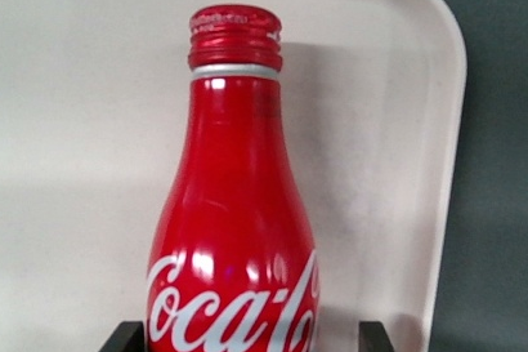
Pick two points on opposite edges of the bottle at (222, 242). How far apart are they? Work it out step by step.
True span: about 4.4 cm
Opposite edges: (153, 242), (312, 242)
Apparent span = 312 - 153 = 159 px
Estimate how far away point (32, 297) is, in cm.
18.9
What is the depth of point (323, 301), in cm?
17.9
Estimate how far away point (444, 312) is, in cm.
17.6
